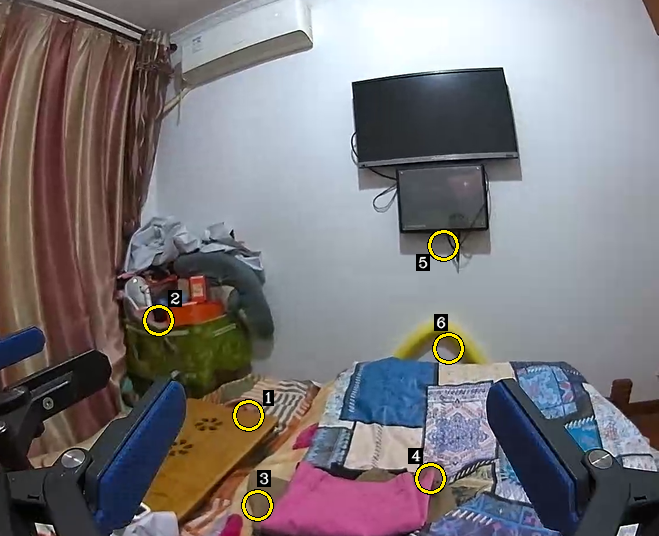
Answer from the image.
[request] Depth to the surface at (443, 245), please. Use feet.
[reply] Approximately 5.2 feet.
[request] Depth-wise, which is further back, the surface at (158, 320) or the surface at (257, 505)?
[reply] The surface at (158, 320) is farther.
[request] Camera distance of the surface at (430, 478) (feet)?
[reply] The depth is 1.6 feet.
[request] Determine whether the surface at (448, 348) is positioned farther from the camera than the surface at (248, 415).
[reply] yes
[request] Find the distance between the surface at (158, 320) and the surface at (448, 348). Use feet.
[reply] It's about 4.6 feet.
